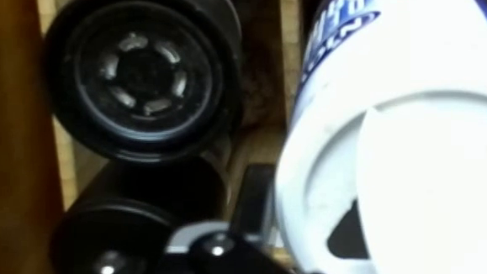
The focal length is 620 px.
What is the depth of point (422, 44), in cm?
14.9
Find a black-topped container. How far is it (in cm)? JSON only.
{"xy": [145, 35], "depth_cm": 18.6}
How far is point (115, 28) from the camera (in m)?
0.184
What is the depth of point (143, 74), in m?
0.193
